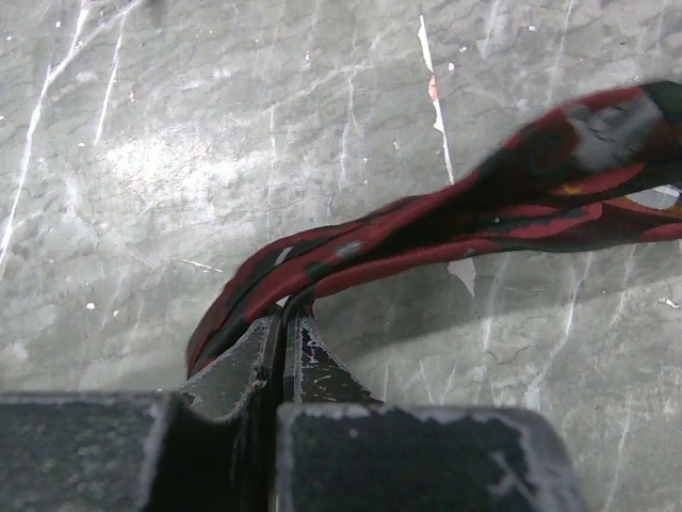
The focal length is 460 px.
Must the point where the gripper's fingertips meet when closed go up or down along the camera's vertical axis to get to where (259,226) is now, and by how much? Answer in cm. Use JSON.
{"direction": "up", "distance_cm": 3.0}

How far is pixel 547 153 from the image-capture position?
15.7 cm

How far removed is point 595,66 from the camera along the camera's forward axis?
18.9 centimetres

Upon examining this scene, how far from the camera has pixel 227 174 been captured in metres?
0.185

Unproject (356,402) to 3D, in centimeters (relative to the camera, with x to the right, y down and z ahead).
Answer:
(0.2, 2.4, 7.4)

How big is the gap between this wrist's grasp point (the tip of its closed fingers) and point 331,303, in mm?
32

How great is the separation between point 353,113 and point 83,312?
135mm

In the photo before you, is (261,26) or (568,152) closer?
(568,152)

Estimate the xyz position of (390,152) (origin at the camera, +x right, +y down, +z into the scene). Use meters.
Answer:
(0.019, -0.041, 0.185)

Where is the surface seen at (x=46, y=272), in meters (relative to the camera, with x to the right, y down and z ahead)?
(-0.121, 0.007, 0.180)

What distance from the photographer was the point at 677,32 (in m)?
0.191

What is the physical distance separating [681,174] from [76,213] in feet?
0.744

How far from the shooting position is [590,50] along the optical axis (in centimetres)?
19.0

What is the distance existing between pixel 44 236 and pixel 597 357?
22.2 cm

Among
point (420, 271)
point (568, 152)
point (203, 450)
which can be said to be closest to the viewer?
point (203, 450)

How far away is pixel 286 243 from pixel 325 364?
0.089m

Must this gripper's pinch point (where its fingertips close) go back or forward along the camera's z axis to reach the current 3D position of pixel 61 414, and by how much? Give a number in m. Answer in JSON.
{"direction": "back", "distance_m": 0.117}

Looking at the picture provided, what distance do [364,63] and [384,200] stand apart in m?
0.058

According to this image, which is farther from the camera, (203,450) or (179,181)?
(179,181)

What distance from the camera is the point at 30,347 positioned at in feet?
0.577

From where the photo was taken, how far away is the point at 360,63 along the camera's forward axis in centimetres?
19.0

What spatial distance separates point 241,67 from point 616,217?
0.157 metres

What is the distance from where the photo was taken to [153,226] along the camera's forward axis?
18.2 centimetres

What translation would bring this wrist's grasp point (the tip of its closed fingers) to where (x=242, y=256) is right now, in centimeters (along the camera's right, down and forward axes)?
(-2.2, -1.8, 3.2)

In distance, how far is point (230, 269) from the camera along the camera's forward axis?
0.180 metres

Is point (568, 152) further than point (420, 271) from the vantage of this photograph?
No

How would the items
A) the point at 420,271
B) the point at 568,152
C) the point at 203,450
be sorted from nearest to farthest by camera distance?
the point at 203,450 → the point at 568,152 → the point at 420,271
